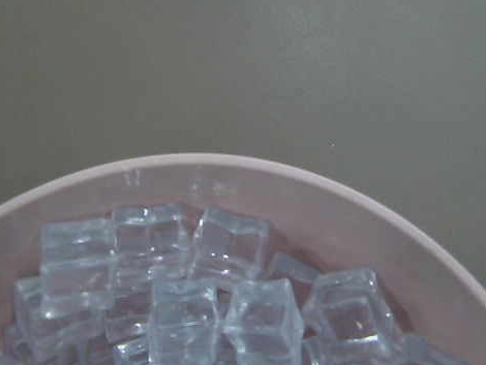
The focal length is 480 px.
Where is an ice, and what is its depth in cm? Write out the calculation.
Position in the image: (263, 326)
Edge pixels: (223, 328), (303, 328)
Apparent size = 303 - 223 = 80 px
True size ~ 2.8 cm
Depth = focal length * true size / apparent size = 480 * 2.8 / 80 = 16.8 cm
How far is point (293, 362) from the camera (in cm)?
15.9
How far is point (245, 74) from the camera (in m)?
0.263
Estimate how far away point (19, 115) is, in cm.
25.0
